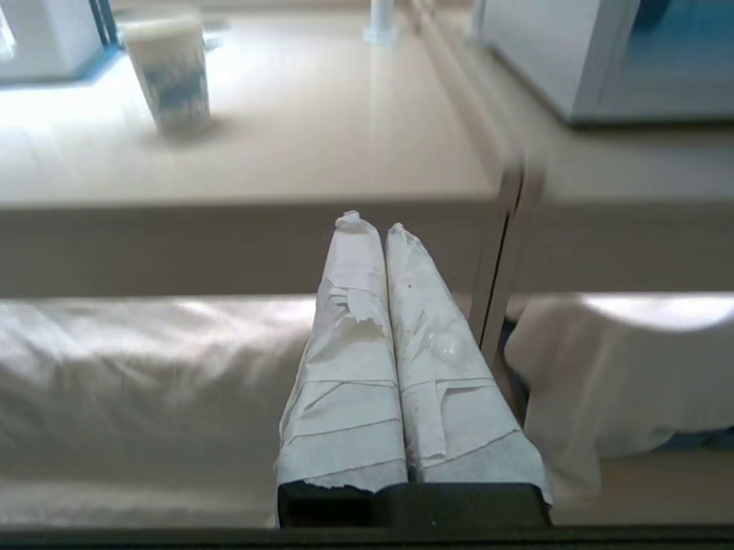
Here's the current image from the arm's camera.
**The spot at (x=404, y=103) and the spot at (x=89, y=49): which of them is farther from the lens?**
spot at (x=89, y=49)

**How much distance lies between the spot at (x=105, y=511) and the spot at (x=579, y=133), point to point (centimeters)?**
75.6

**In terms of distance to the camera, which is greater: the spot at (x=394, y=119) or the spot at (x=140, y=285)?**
spot at (x=394, y=119)

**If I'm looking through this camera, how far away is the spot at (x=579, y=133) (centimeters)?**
46.5

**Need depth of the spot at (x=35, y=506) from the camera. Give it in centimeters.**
67.5

